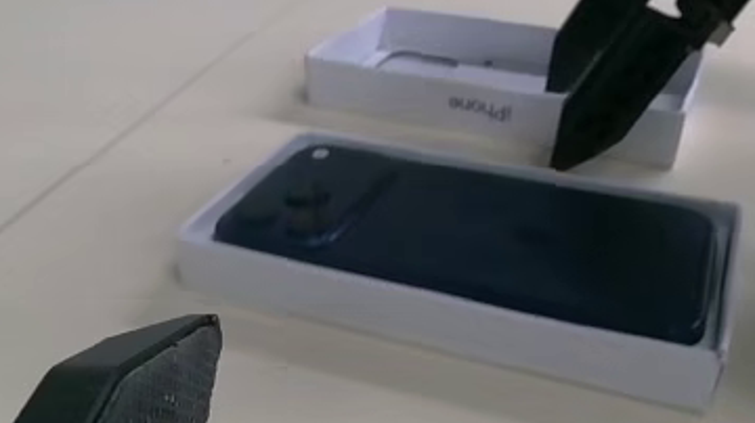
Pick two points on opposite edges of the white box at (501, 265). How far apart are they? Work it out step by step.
Physical size ≈ 17.3 cm
Opposite edges: (208, 207), (733, 312)
Size in the image = √((733 − 208)² + (312 − 207)²) = 535 px
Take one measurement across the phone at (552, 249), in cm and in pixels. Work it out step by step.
Physical size ≈ 15.9 cm
Opposite edges: (247, 194), (718, 280)
Size in the image = √((718 − 247)² + (280 − 194)²) = 479 px
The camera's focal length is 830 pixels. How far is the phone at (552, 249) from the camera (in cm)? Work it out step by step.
Depth = focal length × physical size ÷ size in the image = 830 × 15.9 ÷ 479 = 27.6 cm
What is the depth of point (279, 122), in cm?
39.0
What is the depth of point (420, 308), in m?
0.24
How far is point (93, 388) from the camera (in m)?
0.07
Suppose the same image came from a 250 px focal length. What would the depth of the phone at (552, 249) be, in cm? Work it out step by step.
Depth = focal length × physical size ÷ size in the image = 250 × 15.9 ÷ 479 = 8.3 cm
